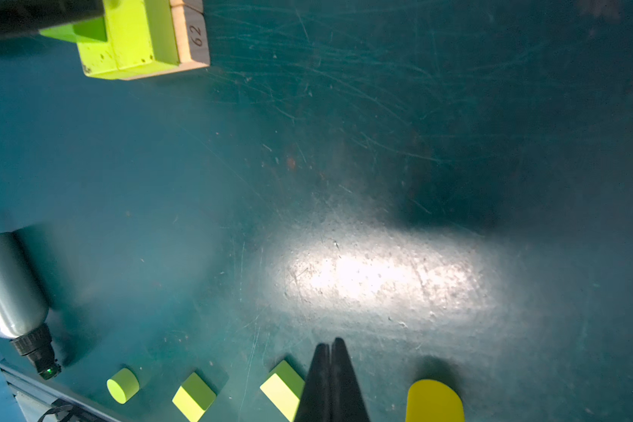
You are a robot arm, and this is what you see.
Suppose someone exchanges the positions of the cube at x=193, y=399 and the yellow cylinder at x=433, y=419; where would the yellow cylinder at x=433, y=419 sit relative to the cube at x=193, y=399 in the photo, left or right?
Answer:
left
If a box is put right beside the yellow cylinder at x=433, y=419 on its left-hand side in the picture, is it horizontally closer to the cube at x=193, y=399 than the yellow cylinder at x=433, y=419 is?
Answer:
yes
